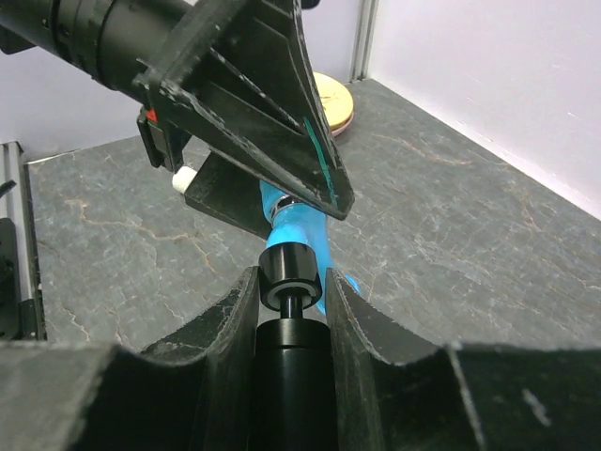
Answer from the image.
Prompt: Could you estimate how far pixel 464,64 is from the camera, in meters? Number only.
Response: 0.658

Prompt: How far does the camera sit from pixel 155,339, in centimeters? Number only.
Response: 37.6

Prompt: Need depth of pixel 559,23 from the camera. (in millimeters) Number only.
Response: 514

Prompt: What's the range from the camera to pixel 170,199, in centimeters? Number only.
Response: 52.8

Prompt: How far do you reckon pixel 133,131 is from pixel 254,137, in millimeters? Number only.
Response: 662

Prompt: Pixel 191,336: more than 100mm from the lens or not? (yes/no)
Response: No.

